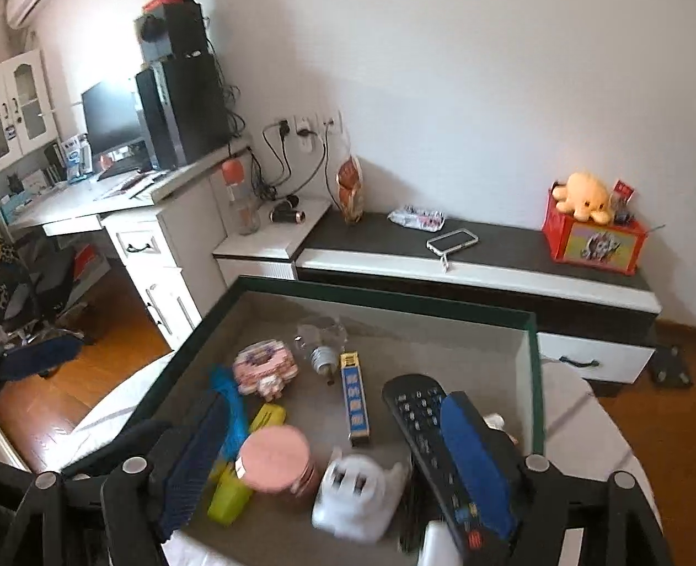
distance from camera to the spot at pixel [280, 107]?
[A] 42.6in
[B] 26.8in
[A]
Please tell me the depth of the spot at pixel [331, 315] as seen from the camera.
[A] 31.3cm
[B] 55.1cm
[A]
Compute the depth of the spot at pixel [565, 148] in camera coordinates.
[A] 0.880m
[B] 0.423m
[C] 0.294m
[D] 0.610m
[A]
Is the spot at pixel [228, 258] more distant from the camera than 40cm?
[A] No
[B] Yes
[B]
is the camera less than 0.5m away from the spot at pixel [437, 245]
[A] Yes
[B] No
[B]
